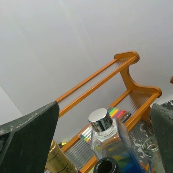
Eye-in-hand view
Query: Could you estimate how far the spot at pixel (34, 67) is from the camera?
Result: 0.665 metres
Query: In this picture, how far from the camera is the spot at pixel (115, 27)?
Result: 0.604 metres
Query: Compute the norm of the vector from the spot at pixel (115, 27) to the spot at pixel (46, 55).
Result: 0.297 metres
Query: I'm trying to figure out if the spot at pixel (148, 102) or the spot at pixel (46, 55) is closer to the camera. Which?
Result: the spot at pixel (148, 102)
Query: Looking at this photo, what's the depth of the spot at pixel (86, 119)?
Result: 0.739 metres
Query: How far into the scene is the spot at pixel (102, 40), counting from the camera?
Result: 0.623 metres
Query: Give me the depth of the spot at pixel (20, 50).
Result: 0.644 metres
